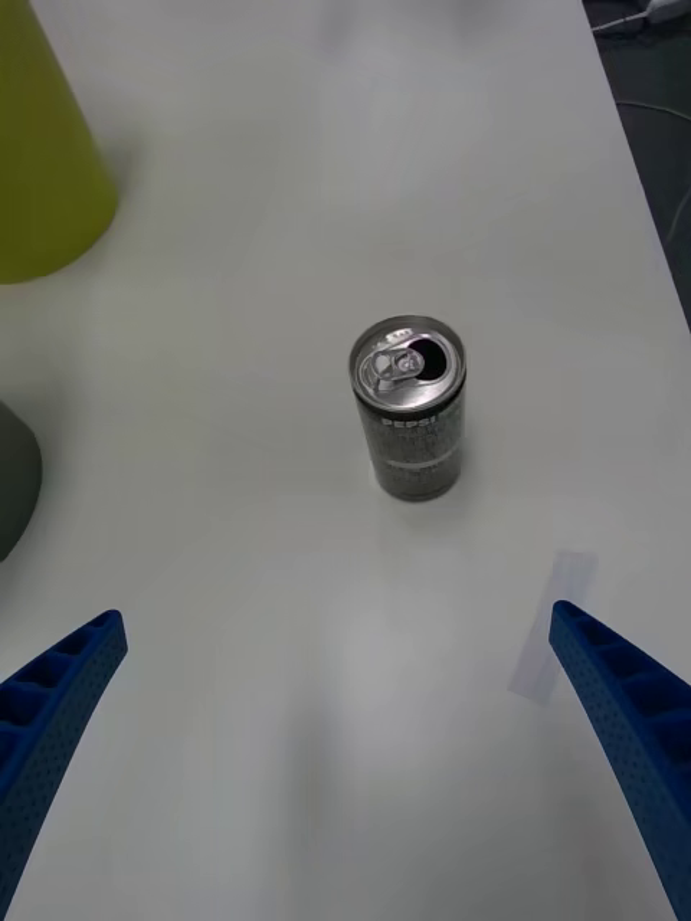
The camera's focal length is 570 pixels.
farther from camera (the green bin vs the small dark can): the green bin
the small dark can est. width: 1.9 inches
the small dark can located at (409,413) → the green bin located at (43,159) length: 14.5 inches
